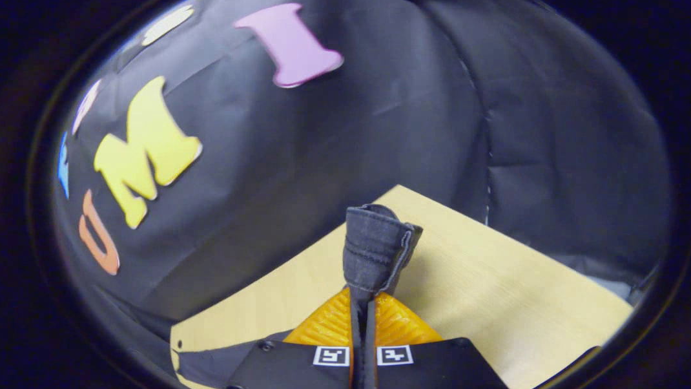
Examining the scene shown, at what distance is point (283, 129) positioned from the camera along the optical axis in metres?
0.38

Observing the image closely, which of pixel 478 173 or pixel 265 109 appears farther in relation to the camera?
pixel 478 173

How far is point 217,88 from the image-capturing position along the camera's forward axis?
11.85 inches

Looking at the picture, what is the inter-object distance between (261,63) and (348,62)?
0.18m

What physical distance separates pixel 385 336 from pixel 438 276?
0.21m

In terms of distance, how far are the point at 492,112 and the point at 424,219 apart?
0.49 m

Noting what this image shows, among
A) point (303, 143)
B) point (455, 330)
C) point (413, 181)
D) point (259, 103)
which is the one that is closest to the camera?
point (455, 330)

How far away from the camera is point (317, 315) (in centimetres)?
9.8

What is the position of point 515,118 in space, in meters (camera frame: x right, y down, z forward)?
(0.521, -0.283, 0.444)

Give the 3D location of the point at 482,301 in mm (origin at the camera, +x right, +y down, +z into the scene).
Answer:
(159, 142, 173)

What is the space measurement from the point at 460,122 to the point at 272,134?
19.66 inches

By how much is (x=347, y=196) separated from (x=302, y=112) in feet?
0.81

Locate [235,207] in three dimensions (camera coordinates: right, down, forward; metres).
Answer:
(-0.239, 0.028, 0.403)

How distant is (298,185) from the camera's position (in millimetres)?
445

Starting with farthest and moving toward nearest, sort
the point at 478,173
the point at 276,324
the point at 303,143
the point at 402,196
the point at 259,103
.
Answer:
the point at 478,173
the point at 402,196
the point at 303,143
the point at 259,103
the point at 276,324

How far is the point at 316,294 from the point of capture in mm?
326

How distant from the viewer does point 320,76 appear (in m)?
0.36

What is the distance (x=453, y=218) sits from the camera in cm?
32.3

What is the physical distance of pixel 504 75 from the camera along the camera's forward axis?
0.35 meters

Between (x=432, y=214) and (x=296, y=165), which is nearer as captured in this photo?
(x=432, y=214)

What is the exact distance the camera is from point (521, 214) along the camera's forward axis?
61.0cm

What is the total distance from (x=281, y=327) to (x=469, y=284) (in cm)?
32.2

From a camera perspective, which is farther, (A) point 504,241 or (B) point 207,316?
(B) point 207,316
